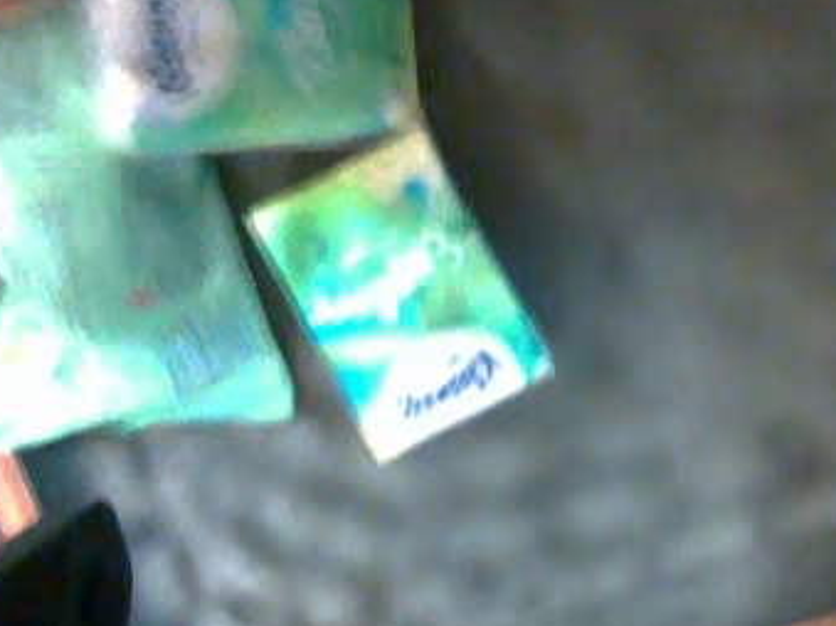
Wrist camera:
[request] How far is the packet located at [371, 240] from my fingertips (centimetres)?
[reply] 12.2
